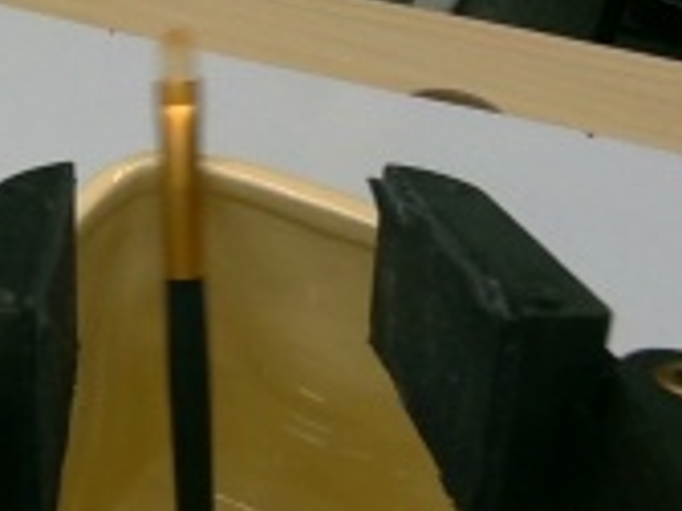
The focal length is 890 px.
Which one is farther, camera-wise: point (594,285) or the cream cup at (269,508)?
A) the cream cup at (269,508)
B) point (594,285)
B
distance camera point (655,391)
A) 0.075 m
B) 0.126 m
A
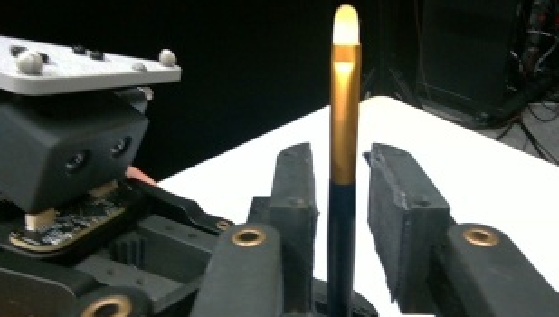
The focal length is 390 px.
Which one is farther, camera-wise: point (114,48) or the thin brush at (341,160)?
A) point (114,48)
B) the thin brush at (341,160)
A
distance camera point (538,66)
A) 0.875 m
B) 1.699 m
B
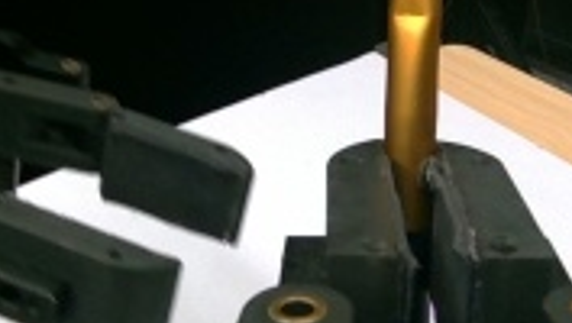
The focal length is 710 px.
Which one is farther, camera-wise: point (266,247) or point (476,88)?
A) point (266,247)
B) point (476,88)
B
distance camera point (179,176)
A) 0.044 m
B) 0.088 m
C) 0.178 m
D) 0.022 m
C
